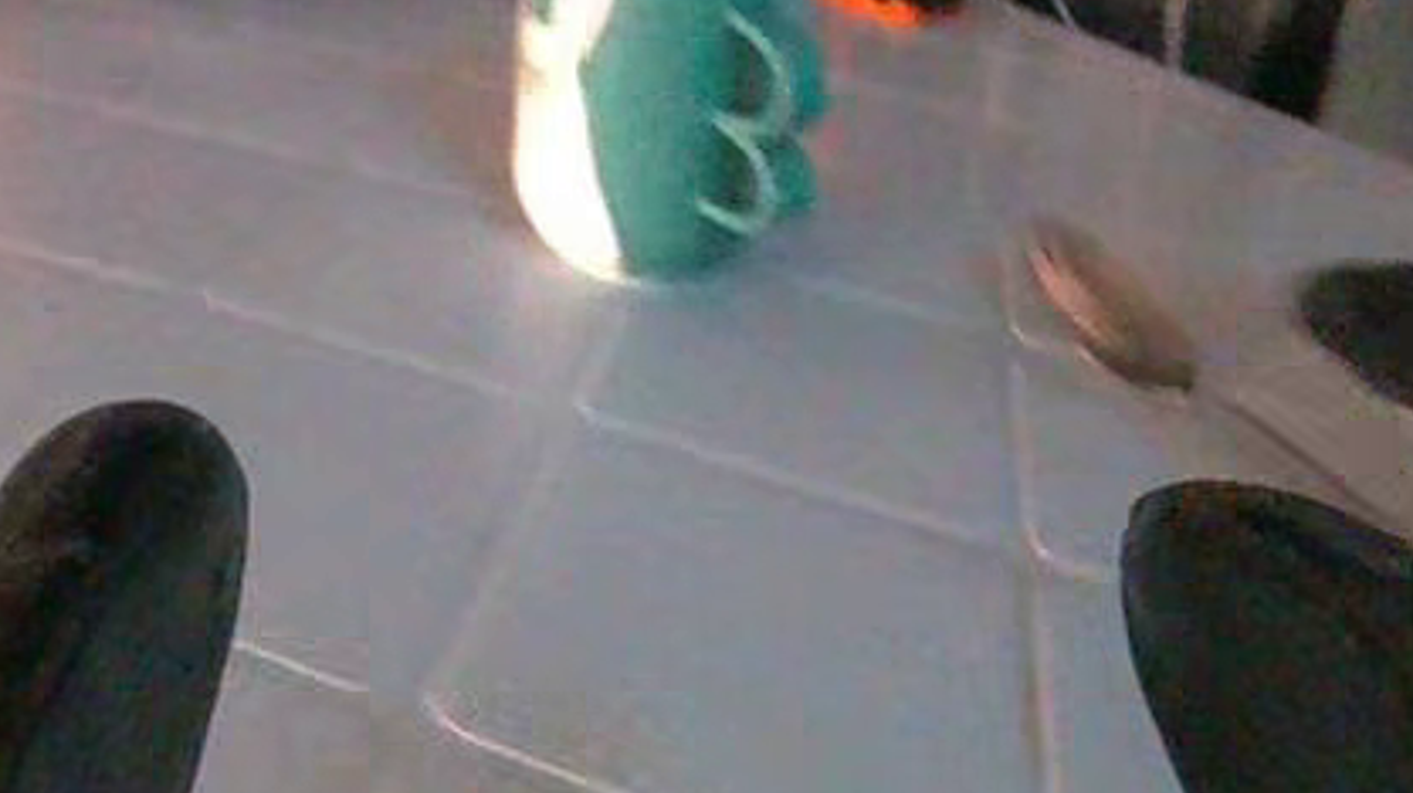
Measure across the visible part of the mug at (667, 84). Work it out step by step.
Real size ~ 8.3 cm
Edges: (519, 79), (824, 91)
Size in the image = sqrt((824 - 519)**2 + (91 - 79)**2) = 305 px
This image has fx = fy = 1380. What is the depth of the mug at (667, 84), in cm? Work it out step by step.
Distance from the camera = focal length * real size / size in the image = 1380 * 8.3 / 305 = 37.6 cm
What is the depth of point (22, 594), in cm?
7.3
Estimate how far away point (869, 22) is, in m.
0.69
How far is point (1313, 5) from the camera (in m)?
0.86
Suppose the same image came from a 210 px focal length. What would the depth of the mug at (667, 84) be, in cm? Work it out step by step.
Distance from the camera = focal length * real size / size in the image = 210 * 8.3 / 305 = 5.7 cm
